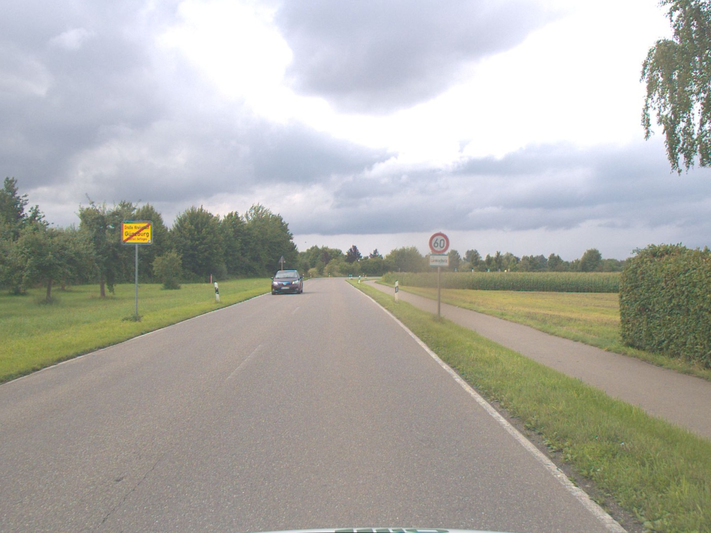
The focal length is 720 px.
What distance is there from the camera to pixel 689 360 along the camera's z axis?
15.4 meters

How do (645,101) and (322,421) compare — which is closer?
(322,421)

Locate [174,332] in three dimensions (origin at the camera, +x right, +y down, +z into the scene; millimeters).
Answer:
(-4422, 1538, 17517)

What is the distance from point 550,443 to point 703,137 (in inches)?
411

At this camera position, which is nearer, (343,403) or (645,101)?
(343,403)

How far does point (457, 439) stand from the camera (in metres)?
6.41

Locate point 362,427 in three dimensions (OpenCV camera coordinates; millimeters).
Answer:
(69, 1468, 6870)

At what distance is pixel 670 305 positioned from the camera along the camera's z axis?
15.9 m

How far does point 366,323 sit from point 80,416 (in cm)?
1259

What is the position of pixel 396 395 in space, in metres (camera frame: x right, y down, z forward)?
(0.49, 1.48, 8.69)

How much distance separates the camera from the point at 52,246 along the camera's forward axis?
40967mm

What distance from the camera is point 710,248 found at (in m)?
15.6

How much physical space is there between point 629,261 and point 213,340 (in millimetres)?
10946

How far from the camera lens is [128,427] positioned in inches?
267

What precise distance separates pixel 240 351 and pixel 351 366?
2.85 meters

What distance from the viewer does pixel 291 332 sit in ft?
53.9

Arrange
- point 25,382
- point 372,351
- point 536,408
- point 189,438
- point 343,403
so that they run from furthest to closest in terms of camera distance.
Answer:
point 372,351
point 25,382
point 343,403
point 536,408
point 189,438

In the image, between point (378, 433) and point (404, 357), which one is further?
point (404, 357)

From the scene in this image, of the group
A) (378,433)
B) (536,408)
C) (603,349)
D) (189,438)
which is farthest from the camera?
(603,349)

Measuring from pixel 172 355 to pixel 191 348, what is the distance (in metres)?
1.22

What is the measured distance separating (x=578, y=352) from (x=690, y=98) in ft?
22.0

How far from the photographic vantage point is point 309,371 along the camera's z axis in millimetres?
10376

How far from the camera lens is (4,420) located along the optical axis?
285 inches
